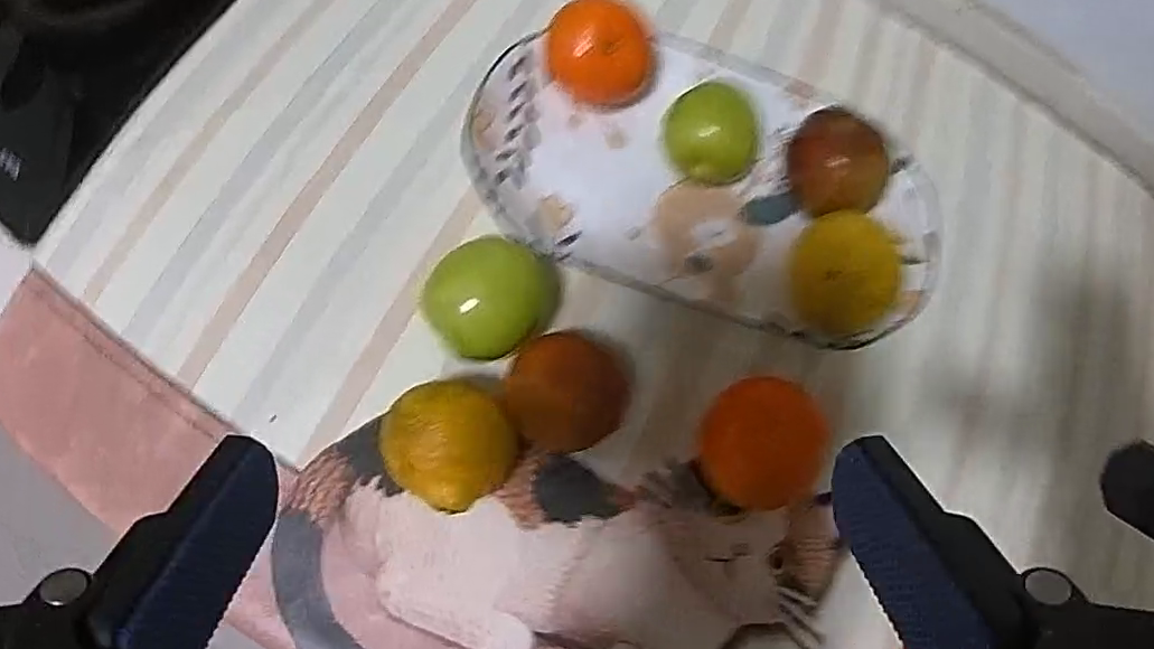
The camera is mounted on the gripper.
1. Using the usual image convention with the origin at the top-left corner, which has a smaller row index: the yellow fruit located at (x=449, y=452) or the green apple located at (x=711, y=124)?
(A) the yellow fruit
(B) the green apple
B
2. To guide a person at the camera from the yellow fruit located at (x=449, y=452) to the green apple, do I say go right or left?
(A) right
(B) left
A
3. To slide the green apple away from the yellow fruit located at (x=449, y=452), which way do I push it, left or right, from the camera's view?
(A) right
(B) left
A
